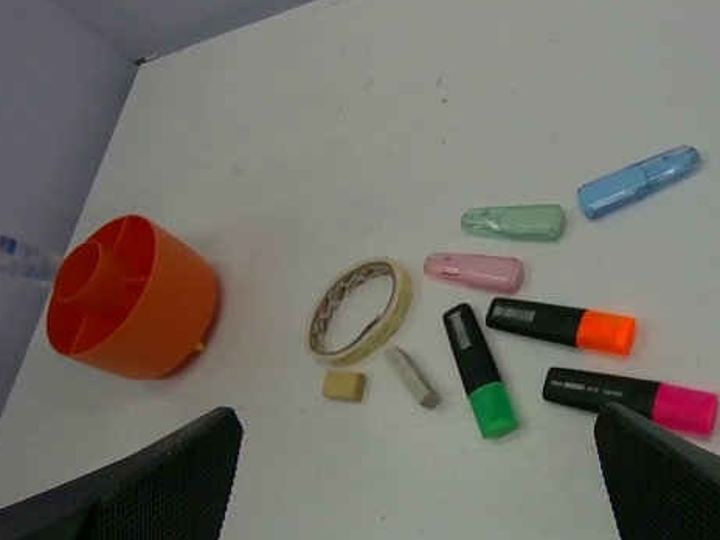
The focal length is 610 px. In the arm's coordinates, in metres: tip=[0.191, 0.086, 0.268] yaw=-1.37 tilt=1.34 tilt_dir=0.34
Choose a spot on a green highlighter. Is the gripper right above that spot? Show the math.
Green highlighter: pixel (484, 388)
Where the gripper would land: (646, 517)
Gap right in the picture ≈ -0.092 m
Gap up in the picture ≈ 0.089 m
Picture right, in the arm's axes = (cos(yaw), sin(yaw)) = (cos(-1.37), sin(-1.37)) = (0.199, -0.980)
Picture up, in the arm's axes = (-sin(yaw), cos(yaw)) = (0.980, 0.199)
Move = gap right × picture right + gap up × picture up = -0.092 × (0.199, -0.980) + 0.089 × (0.980, 0.199) = (0.069, 0.108) m
Target = tip + move = (0.191, 0.086) + (0.069, 0.108) = (0.260, 0.194) m
Length of the move = √(0.069² + 0.108²) = 0.128 m
Lined up (within 0.02 m)? 0.128 ≥ 0.02, so no
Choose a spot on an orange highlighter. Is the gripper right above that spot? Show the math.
Orange highlighter: pixel (571, 326)
Where the gripper would land: (646, 517)
Gap right in the picture ≈ -0.028 m
Gap up in the picture ≈ 0.122 m
Picture right, in the arm's axes = (cos(yaw), sin(yaw)) = (cos(-1.37), sin(-1.37)) = (0.199, -0.980)
Picture up, in the arm's axes = (-sin(yaw), cos(yaw)) = (0.980, 0.199)
Move = gap right × picture right + gap up × picture up = -0.028 × (0.199, -0.980) + 0.122 × (0.980, 0.199) = (0.114, 0.052) m
Target = tip + move = (0.191, 0.086) + (0.114, 0.052) = (0.305, 0.138) m
Length of the move = √(0.114² + 0.052²) = 0.125 m
Lined up (within 0.02 m)? 0.125 ≥ 0.02, so no
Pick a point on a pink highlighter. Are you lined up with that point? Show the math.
Pink highlighter: pixel (484, 272)
Where the gripper would land: (646, 517)
Gap right in the picture ≈ -0.090 m
Gap up in the picture ≈ 0.182 m
Picture right, in the arm's axes = (cos(yaw), sin(yaw)) = (cos(-1.37), sin(-1.37)) = (0.199, -0.980)
Picture up, in the arm's axes = (-sin(yaw), cos(yaw)) = (0.980, 0.199)
Move = gap right × picture right + gap up × picture up = -0.090 × (0.199, -0.980) + 0.182 × (0.980, 0.199) = (0.160, 0.124) m
Target = tip + move = (0.191, 0.086) + (0.160, 0.124) = (0.351, 0.210) m
Length of the move = √(0.160² + 0.124²) = 0.202 m
Lined up (within 0.02 m)? 0.202 ≥ 0.02, so no
